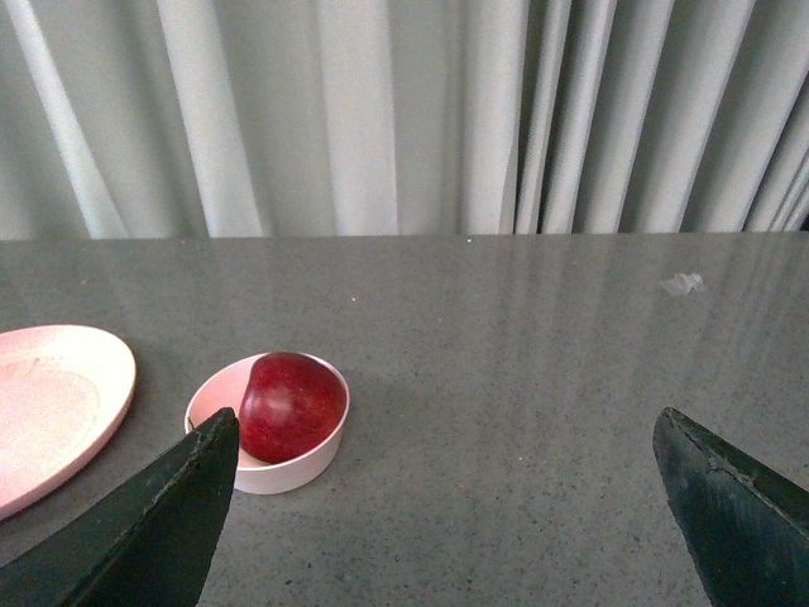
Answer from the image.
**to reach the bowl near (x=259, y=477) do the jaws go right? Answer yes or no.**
no

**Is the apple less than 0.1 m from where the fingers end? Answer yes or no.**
no

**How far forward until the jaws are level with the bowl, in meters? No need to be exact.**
roughly 0.16 m

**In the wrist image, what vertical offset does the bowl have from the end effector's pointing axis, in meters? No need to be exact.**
down 0.20 m

